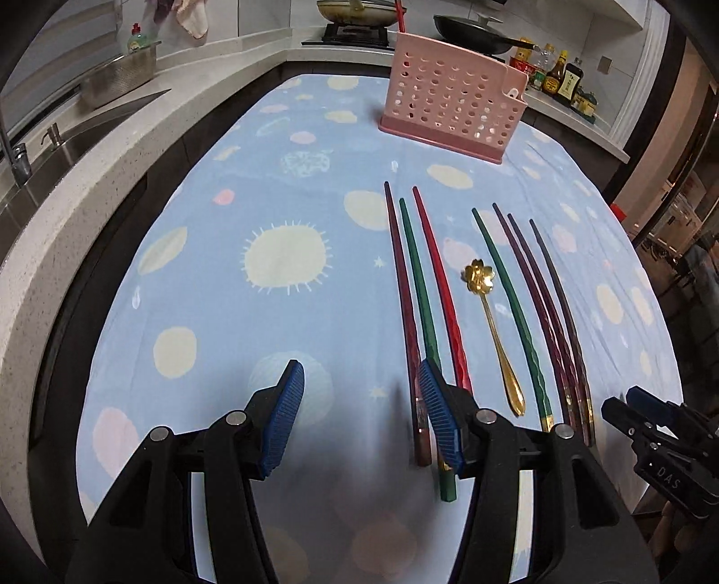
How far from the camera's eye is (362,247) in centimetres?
20.6

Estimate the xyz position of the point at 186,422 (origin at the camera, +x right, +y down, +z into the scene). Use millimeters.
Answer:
(-99, 75, 122)

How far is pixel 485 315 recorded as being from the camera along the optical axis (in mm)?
187

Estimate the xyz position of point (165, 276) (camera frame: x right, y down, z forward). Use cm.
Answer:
(-14.5, -1.1, 16.8)

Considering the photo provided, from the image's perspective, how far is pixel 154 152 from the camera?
216 mm

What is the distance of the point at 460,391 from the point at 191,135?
1.410ft

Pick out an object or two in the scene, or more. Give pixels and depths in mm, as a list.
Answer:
- gold spoon (492,328): 181 mm
- red chopstick (443,288): 193 mm
- pink perforated utensil holder (450,99): 270 mm
- bench (252,324): 162 mm
- maroon chopstick (402,288): 190 mm

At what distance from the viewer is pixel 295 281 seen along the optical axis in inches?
7.18

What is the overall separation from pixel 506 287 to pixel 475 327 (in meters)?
0.052

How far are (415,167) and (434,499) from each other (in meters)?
0.301

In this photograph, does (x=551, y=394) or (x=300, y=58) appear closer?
(x=551, y=394)

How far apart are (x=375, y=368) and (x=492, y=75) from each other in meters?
0.346

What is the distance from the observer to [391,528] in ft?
0.345

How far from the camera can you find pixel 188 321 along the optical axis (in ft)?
0.509

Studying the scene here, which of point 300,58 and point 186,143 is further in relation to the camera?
point 300,58

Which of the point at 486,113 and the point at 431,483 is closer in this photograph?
the point at 431,483

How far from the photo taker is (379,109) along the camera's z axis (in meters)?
0.371

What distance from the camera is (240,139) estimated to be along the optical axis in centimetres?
27.9
